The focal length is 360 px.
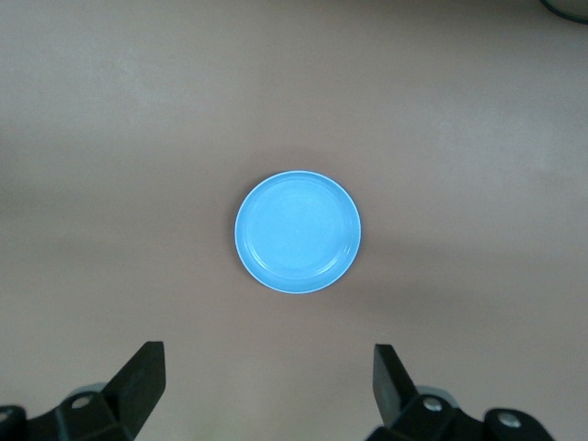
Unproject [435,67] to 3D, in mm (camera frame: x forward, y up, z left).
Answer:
(541, 237, -214)

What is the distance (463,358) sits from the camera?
0.64 meters

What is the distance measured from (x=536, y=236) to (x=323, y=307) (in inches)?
15.10

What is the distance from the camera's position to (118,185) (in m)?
0.55

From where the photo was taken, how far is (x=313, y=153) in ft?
1.82

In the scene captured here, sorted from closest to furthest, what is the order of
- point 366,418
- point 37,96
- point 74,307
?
point 37,96
point 74,307
point 366,418

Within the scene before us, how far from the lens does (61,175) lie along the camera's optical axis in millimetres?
538

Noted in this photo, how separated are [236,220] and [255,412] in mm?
357

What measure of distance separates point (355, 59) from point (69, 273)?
0.56 m

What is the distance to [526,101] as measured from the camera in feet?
1.83

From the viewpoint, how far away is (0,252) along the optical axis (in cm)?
55.5

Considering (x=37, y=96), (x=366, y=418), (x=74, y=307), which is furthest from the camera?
(x=366, y=418)

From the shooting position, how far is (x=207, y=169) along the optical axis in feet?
1.80

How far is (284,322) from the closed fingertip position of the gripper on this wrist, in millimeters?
457

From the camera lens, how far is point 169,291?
0.58 metres

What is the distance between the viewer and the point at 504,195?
1.925 feet

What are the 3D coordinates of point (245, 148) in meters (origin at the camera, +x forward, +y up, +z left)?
(0.547, 0.113, 0.078)

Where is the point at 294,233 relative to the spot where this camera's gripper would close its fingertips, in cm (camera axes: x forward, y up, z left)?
(40.8, 4.1, -0.8)

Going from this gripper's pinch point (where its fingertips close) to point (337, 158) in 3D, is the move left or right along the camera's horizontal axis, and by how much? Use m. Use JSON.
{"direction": "right", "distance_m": 0.076}

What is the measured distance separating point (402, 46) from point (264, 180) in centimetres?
29.1

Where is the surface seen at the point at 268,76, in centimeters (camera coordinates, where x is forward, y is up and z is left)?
(52.9, 21.7, 4.1)

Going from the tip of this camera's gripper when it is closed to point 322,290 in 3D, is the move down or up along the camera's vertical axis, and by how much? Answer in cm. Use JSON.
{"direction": "down", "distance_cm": 5.6}

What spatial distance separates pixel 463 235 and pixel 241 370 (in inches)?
17.58

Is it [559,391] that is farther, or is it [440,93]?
[559,391]

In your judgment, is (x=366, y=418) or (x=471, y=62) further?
(x=366, y=418)

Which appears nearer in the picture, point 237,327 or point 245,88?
point 245,88

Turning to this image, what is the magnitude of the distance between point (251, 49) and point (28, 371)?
0.64 m
